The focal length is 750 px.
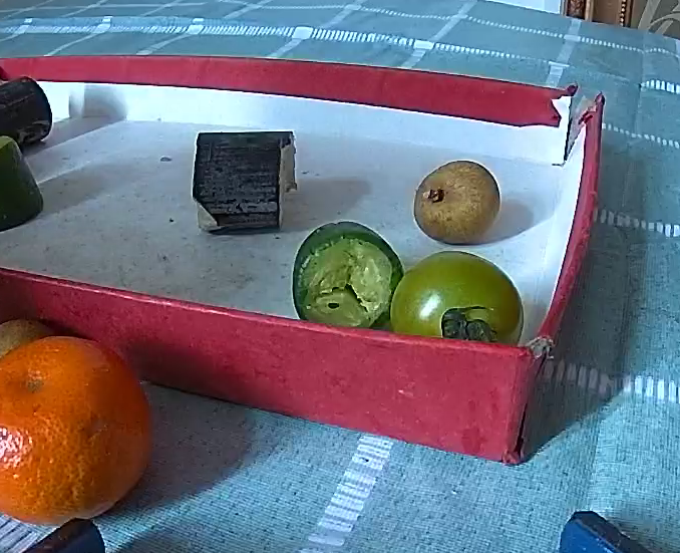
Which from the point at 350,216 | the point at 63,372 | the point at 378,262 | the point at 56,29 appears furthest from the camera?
the point at 56,29

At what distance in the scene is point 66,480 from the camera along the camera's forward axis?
0.145m

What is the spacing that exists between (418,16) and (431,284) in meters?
0.437

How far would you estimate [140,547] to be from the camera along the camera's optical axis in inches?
6.05

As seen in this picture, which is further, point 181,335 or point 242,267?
point 242,267

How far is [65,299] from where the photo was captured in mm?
186

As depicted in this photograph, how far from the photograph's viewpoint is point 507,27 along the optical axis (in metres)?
0.545

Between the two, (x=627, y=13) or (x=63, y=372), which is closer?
(x=63, y=372)

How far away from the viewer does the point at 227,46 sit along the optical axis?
507 mm

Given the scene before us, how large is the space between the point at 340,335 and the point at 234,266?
9.6cm

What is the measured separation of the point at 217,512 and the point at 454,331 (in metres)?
0.071

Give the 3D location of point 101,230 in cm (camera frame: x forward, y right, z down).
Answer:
(27.6, -9.0, -1.9)

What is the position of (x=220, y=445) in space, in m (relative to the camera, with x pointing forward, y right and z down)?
(0.182, -0.030, 0.042)

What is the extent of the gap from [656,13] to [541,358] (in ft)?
2.533

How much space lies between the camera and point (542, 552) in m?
0.153

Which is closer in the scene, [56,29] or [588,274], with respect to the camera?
[588,274]

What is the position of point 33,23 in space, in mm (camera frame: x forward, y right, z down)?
(604, -269, -230)

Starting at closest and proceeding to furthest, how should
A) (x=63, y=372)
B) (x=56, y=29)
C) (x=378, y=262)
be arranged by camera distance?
(x=63, y=372), (x=378, y=262), (x=56, y=29)

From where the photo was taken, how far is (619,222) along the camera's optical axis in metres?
0.284

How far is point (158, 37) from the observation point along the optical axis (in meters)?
0.540

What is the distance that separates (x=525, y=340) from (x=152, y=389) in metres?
0.105

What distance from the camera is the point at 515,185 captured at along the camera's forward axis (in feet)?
0.982

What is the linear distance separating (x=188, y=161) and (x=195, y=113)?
4.7 cm
